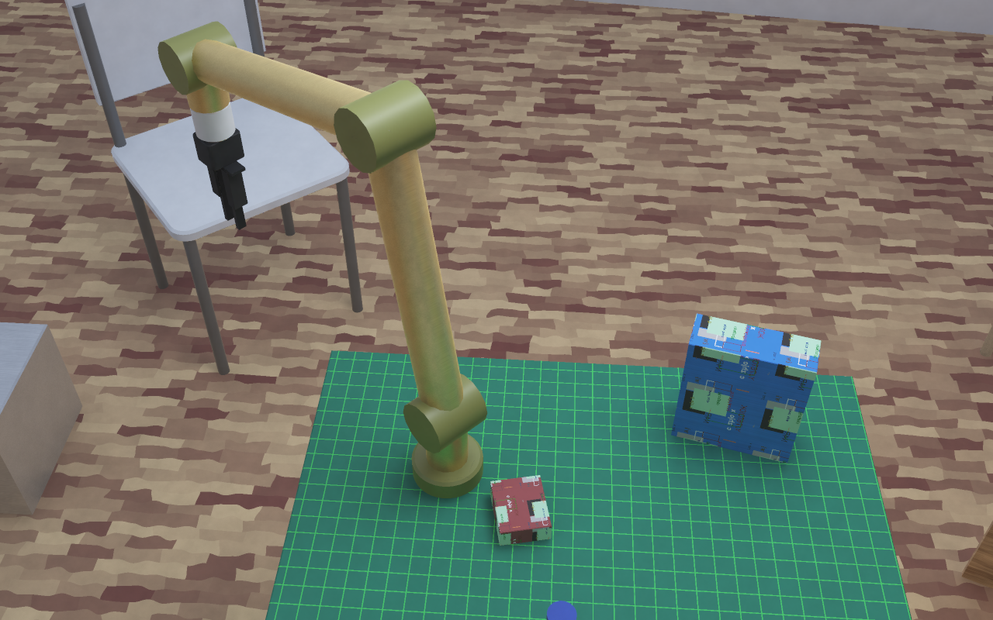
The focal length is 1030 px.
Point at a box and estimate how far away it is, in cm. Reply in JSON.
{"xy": [520, 510], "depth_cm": 136.1}
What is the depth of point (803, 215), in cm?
300.0
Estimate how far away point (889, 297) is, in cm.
275.1
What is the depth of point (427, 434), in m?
1.33
